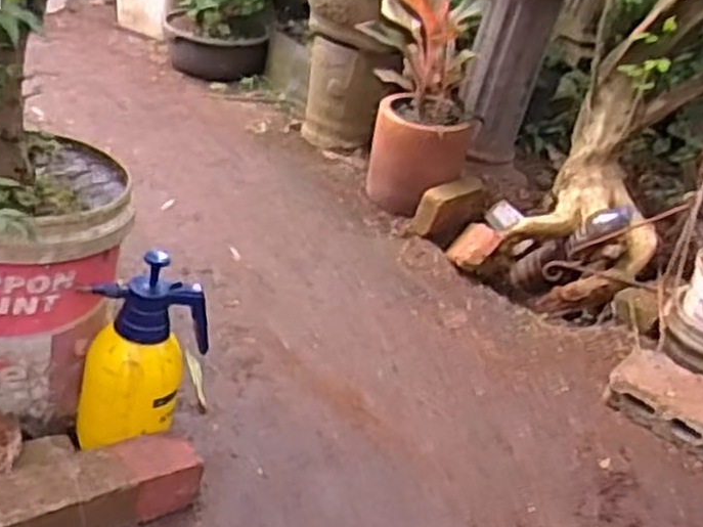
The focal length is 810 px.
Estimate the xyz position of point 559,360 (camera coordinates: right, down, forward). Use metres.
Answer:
(0.370, 0.177, 1.515)

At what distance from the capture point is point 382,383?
1.36 meters

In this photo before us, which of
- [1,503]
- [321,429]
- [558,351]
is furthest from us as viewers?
[558,351]

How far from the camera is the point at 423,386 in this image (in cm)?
137.2

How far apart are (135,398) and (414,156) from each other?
37.00 inches

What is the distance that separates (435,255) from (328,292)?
0.30m

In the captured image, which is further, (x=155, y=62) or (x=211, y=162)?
(x=155, y=62)

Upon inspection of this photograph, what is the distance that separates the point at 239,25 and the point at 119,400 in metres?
1.50

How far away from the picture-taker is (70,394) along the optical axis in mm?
1087

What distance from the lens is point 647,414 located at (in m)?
1.38

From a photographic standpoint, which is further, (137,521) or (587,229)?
(587,229)

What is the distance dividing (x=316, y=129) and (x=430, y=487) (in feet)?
3.66

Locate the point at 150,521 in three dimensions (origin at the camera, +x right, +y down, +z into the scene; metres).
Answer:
(-0.262, 0.336, 1.028)

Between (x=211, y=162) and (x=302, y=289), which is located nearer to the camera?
(x=302, y=289)

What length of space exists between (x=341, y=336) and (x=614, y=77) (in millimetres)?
738

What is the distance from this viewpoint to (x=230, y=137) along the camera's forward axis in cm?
205.8

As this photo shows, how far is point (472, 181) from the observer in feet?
6.30

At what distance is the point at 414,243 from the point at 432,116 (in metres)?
0.28

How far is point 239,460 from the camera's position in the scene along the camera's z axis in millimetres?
1172

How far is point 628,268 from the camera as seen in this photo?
167.6 cm

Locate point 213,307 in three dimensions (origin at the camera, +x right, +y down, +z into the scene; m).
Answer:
(-0.253, 0.080, 1.450)

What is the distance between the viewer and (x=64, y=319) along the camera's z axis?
39.80 inches

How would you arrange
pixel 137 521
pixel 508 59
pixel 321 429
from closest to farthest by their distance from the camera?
pixel 137 521 < pixel 321 429 < pixel 508 59
